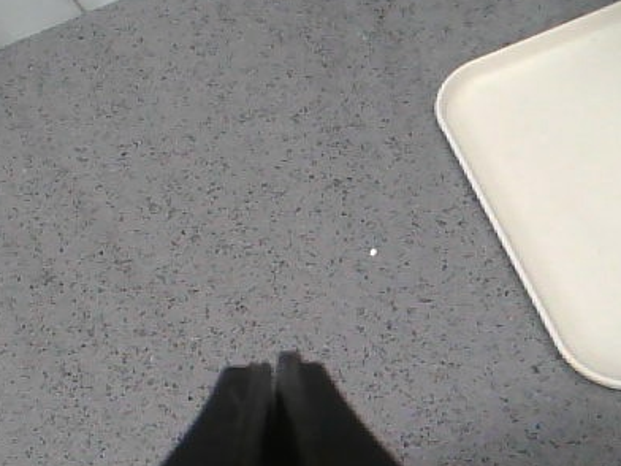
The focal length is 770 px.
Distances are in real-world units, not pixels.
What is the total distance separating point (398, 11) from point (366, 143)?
0.362ft

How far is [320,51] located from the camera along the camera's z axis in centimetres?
53.3

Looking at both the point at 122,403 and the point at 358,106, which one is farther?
the point at 358,106

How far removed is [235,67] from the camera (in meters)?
0.545

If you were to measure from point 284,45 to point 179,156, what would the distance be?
109mm

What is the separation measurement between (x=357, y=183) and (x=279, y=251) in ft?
0.207

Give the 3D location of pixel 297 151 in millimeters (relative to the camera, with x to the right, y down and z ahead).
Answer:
(-9, -52, 495)

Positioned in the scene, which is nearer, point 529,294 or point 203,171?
point 529,294

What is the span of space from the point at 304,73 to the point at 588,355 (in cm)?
25.9

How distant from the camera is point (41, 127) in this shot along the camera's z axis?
561mm

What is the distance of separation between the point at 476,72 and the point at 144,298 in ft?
0.799

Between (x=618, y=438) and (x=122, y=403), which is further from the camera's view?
(x=122, y=403)

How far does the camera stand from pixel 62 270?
0.490 metres

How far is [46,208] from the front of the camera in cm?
52.0

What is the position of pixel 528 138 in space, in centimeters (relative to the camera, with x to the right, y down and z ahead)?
(12.5, -5.4, 45.4)

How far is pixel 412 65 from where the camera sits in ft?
1.662

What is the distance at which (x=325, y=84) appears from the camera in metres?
0.517

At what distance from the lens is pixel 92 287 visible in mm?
478

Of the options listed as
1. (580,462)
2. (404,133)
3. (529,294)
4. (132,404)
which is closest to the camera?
(580,462)

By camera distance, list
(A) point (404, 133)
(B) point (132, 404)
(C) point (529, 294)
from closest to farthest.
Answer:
(C) point (529, 294)
(B) point (132, 404)
(A) point (404, 133)

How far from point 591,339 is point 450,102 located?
0.167m

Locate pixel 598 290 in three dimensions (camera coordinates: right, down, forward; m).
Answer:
(0.144, 0.029, 0.400)

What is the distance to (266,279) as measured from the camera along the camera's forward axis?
0.451m
